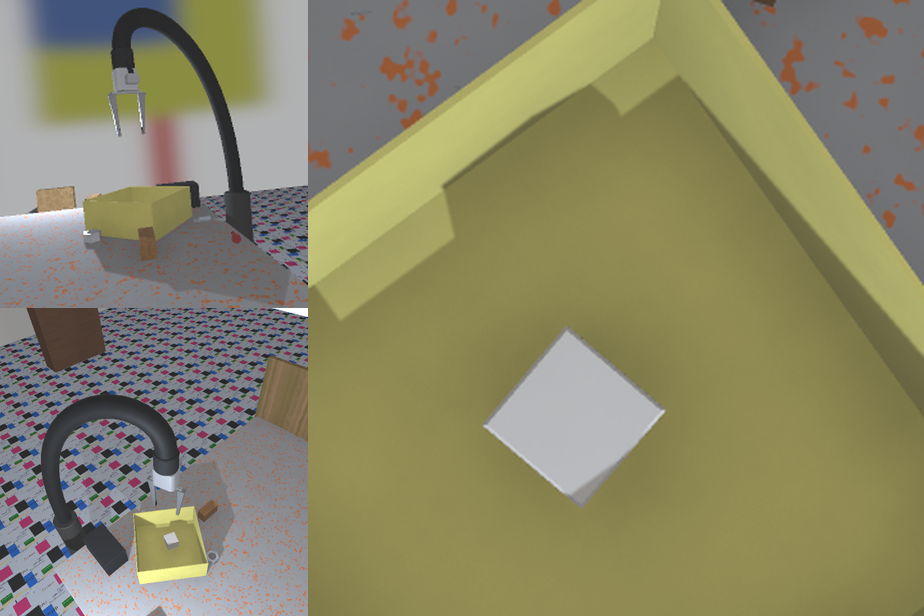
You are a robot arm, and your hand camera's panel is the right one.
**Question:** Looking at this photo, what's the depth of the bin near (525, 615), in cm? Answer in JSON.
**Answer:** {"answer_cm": 36.9}

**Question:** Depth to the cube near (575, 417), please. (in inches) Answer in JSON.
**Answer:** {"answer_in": 13.1}

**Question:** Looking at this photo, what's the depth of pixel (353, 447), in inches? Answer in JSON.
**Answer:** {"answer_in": 14.5}

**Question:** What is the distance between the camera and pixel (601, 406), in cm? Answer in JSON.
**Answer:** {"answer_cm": 33.2}

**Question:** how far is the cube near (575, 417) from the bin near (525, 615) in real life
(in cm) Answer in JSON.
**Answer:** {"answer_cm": 8.1}

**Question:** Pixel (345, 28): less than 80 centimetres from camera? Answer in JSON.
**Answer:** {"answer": true}

